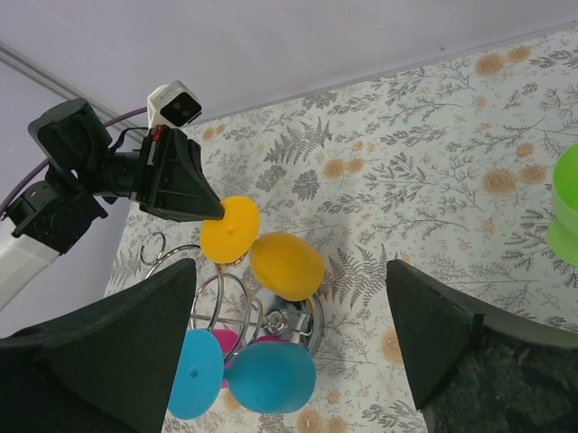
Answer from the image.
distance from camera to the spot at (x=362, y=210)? roughly 580 mm
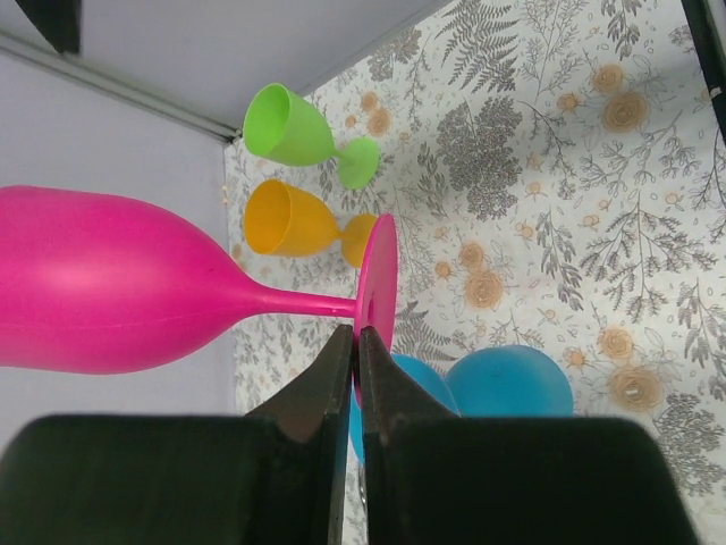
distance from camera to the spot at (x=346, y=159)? roughly 618 mm
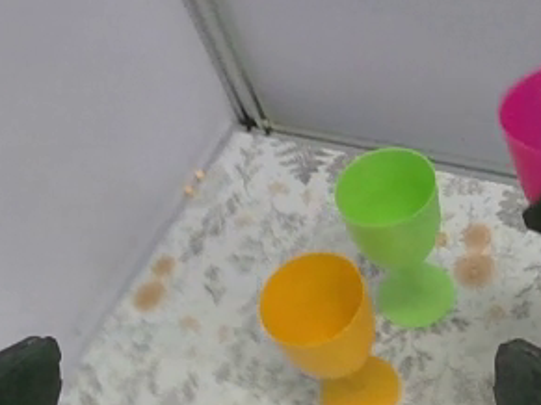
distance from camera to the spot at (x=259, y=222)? roughly 831 mm
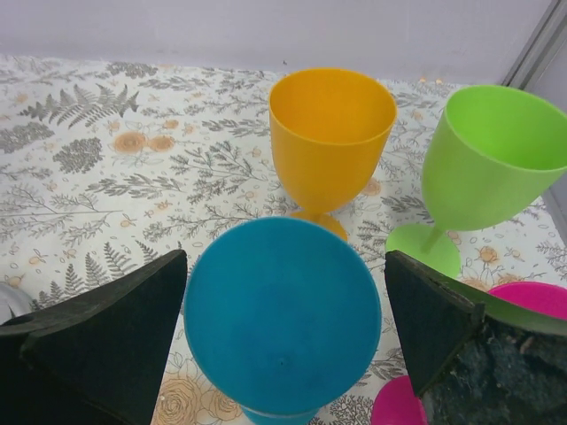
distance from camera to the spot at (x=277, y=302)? roughly 182 mm
